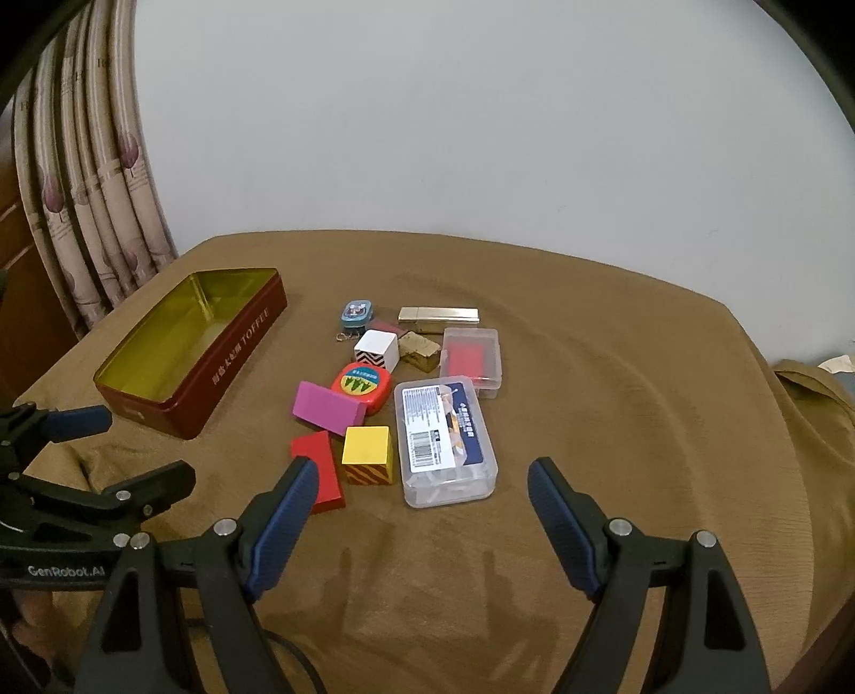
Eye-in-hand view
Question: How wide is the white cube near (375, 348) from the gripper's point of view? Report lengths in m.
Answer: 0.04 m

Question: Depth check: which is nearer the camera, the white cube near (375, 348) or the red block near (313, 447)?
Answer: The red block

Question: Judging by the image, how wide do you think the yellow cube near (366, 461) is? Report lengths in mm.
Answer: 31 mm

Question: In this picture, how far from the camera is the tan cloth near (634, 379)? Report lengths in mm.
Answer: 266 mm

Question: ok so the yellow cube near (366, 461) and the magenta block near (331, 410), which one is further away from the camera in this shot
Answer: The magenta block

